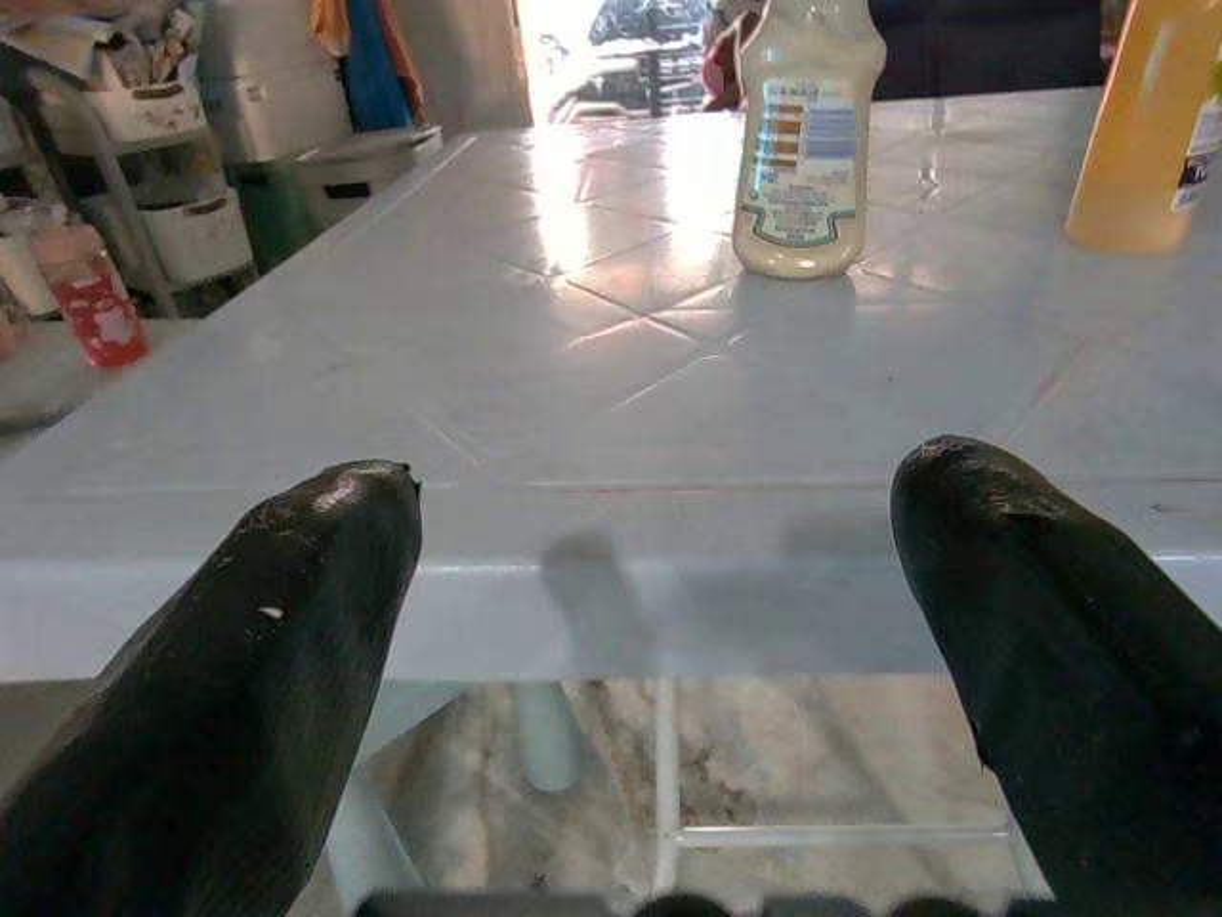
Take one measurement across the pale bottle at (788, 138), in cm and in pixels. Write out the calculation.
Real size ≈ 5.2 cm
Opposite edges: (743, 137), (867, 140)
Size in pixels = √((867 - 743)² + (140 - 137)²) = 124 px
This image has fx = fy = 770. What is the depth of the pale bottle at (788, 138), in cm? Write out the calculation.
Distance from the camera = focal length · real size / size in pixels = 770 · 5.2 / 124 = 32.3 cm
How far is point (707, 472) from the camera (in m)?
0.223
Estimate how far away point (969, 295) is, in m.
0.335
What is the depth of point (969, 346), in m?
0.288
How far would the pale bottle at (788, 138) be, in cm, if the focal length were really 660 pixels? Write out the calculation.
Distance from the camera = focal length · real size / size in pixels = 660 · 5.2 / 124 = 27.7 cm
